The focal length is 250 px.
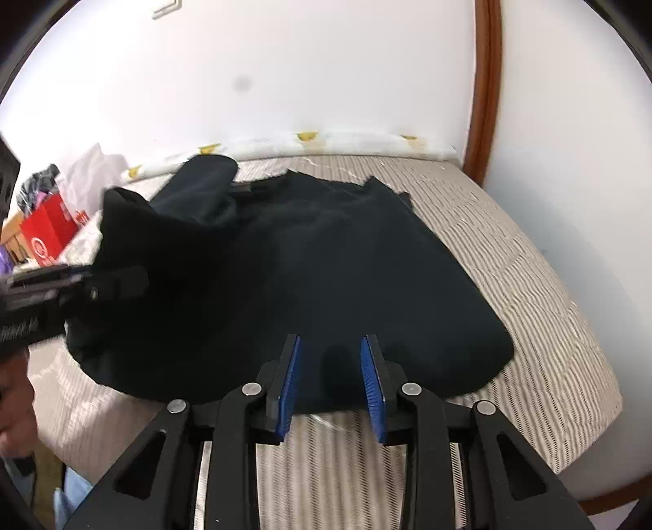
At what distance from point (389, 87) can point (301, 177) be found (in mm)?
366

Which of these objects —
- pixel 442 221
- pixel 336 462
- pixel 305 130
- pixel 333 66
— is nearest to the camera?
pixel 336 462

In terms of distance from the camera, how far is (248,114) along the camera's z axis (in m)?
0.492

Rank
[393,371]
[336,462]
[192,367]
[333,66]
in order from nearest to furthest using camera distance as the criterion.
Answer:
[393,371], [336,462], [192,367], [333,66]

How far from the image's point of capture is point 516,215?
463mm

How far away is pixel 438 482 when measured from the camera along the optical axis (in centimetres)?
4.0

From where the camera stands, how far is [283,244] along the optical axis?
0.224 m

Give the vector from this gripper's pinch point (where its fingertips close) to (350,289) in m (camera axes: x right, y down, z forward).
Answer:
(0.013, -0.028, 0.057)

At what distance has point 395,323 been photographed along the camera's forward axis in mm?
155

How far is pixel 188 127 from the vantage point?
0.487 metres

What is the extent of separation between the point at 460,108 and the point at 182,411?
0.753m

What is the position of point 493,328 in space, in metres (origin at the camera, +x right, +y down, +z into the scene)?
(0.117, 0.036, 0.152)

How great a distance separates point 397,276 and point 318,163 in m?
0.404

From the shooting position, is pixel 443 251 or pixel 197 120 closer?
pixel 443 251

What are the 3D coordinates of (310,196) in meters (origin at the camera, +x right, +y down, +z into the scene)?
(-0.027, -0.107, 0.317)

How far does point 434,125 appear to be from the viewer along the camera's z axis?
0.526 m

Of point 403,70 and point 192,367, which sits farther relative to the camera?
point 403,70

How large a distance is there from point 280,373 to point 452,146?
703 millimetres

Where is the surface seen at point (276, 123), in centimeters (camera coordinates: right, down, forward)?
(-13.2, -37.4, 51.7)

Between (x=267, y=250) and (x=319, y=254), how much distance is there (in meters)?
0.047

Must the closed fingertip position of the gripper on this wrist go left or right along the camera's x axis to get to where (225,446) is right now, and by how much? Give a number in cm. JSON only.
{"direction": "left", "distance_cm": 2.9}

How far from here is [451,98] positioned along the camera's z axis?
46.9 cm

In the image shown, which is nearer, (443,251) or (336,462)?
(336,462)

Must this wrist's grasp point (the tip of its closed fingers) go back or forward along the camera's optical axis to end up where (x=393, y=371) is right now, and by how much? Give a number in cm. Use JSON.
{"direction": "back", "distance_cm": 3.9}

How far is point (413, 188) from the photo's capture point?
0.417m

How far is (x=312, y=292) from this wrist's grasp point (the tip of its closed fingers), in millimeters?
65

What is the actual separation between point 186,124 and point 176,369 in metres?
0.626
